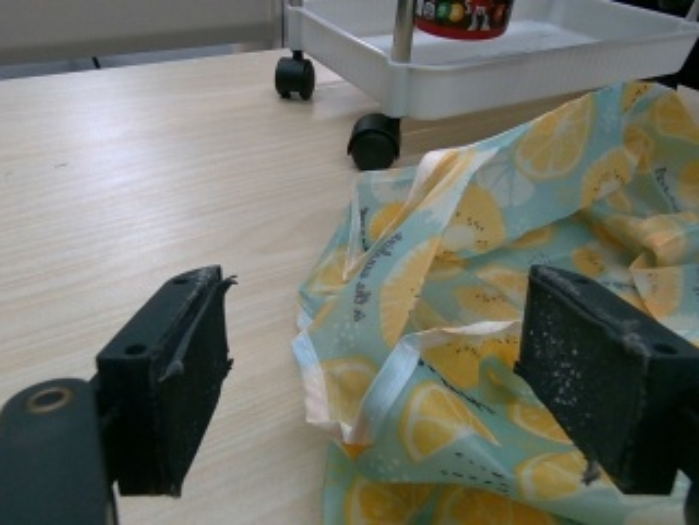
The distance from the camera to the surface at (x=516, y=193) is 21.4 cm.
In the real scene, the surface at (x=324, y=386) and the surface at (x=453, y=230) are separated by 9.2 cm, point to point.
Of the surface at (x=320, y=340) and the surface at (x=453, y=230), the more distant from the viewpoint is the surface at (x=453, y=230).
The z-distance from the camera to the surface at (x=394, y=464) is 13.0 cm.
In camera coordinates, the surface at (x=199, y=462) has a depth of 17.0 cm.
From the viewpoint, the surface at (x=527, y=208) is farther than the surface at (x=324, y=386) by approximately 6.5 cm.
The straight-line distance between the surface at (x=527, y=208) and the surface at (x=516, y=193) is 1.1 cm.
